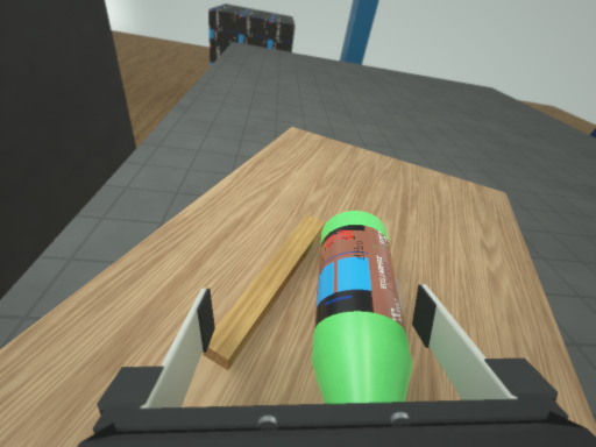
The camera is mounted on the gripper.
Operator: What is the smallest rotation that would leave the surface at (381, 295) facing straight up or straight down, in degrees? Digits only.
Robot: 13
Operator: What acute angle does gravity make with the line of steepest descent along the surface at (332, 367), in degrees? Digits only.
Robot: 32
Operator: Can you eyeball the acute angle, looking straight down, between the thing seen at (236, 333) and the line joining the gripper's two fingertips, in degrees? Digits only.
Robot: 63
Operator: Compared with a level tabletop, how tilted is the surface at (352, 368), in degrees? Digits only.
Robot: 35
